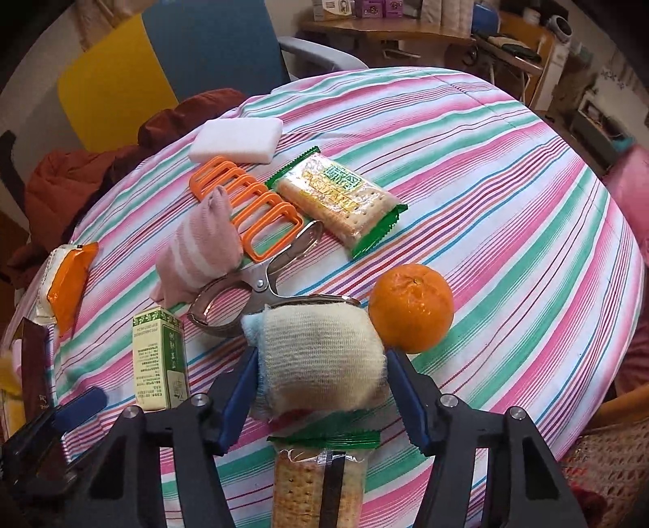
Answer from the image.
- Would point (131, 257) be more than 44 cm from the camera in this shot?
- No
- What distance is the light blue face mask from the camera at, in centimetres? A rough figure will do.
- Not in frame
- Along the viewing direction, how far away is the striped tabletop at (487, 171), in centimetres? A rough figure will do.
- 19 cm
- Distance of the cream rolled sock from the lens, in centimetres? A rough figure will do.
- 10 cm
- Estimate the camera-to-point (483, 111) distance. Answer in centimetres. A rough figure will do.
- 24 cm
